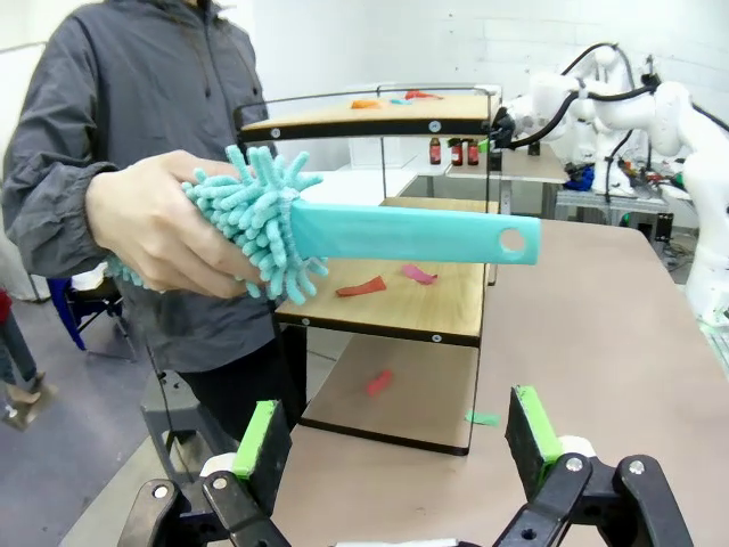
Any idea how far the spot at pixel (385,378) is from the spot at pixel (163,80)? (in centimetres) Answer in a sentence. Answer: Taking depth into account, the spot at pixel (385,378) and the spot at pixel (163,80) are 46.5 centimetres apart.
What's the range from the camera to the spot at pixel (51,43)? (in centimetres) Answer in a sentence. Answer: From the lens, the spot at pixel (51,43) is about 29.7 centimetres away.
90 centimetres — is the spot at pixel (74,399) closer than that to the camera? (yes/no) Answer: no
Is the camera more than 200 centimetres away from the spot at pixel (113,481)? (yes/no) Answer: no
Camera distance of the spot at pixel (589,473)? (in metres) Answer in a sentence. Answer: The distance from the camera to the spot at pixel (589,473) is 0.084 metres.
